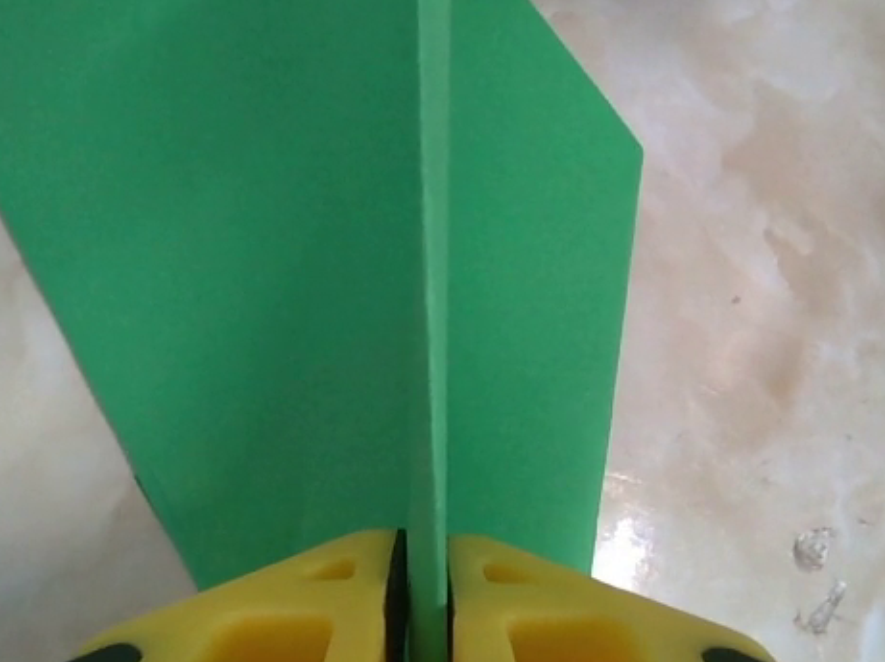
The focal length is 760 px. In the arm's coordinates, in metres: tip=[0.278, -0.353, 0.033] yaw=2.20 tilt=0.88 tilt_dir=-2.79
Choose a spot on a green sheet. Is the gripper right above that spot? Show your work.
Green sheet: at (310, 183)
Spot straight below the gripper: (421, 569)
Gap right in the picture ≈ -0.016 m
Gap up in the picture ≈ 0.058 m
Picture right, in the arm's axes = (cos(yaw), sin(yaw)) = (cos(2.20), sin(2.20)) = (-0.589, 0.808)
Picture up, in the arm's axes = (-sin(yaw), cos(yaw)) = (-0.808, -0.589)
Move = gap right * picture right + gap up * picture up = -0.016 * (-0.589, 0.808) + 0.058 * (-0.808, -0.589) = (-0.037, -0.047) m
Target = tip + move = (0.278, -0.353) + (-0.037, -0.047) = (0.241, -0.400) m
Distance to move = sqrt((-0.037)^2 + (-0.047)^2) = 0.060 m
Lined up (within 0.02 m)? 0.060 >= 0.02, so no
